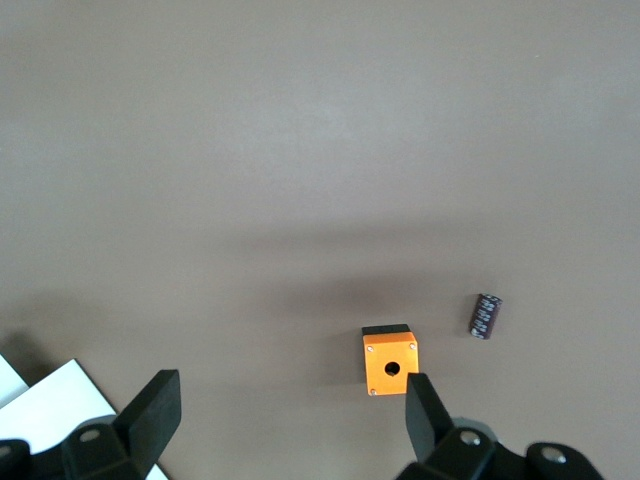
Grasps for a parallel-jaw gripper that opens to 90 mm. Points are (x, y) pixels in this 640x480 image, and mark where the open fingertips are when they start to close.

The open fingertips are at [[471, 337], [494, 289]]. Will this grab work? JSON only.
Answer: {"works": true}

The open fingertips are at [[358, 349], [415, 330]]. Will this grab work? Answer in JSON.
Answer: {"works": true}

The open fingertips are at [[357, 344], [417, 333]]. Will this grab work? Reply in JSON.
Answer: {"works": true}

